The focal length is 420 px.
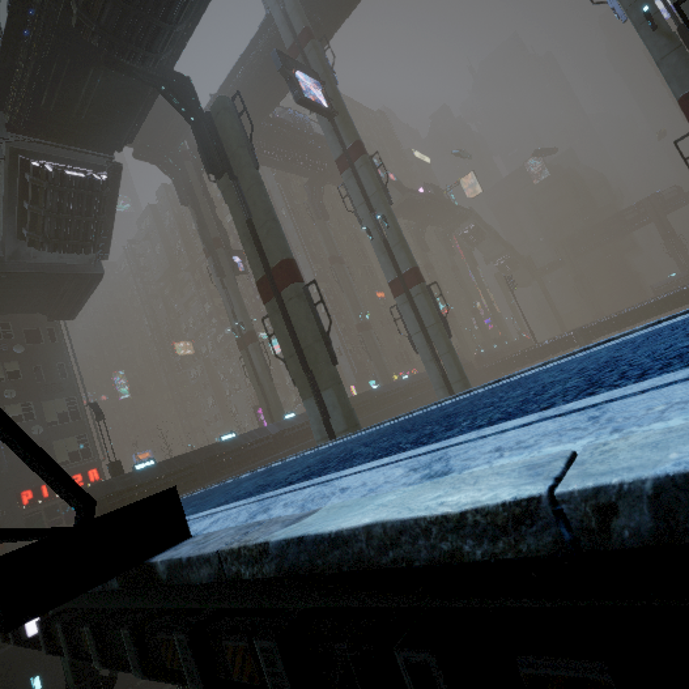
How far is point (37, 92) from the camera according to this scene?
17124mm

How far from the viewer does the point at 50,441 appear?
28.2 meters

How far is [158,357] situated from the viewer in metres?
79.3

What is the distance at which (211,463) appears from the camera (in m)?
25.6

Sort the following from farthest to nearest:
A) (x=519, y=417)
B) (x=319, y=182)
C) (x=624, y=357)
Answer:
(x=319, y=182)
(x=624, y=357)
(x=519, y=417)

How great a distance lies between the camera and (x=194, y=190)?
37.5 meters

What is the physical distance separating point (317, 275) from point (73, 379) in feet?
105

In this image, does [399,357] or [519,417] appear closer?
[519,417]

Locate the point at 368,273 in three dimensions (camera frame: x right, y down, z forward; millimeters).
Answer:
(3712, -11113, 66382)

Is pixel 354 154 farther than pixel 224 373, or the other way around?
pixel 224 373

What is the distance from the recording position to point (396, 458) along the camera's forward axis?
2200 millimetres

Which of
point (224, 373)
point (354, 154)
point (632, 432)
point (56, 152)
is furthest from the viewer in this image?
point (224, 373)

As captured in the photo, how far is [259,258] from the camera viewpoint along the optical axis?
1774 cm

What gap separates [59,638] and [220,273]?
1248 inches

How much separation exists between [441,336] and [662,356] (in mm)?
22690

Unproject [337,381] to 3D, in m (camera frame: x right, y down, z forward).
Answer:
(-0.26, 1.44, 16.22)

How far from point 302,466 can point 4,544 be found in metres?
31.8

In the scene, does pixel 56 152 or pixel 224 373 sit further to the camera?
pixel 224 373

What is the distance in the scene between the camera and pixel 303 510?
1931 mm

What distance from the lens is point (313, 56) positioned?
27856 millimetres

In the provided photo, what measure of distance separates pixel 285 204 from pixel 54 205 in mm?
40270

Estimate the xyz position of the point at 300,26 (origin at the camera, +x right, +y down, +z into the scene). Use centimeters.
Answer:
(-298, -2123, 2826)

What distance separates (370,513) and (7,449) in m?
33.8
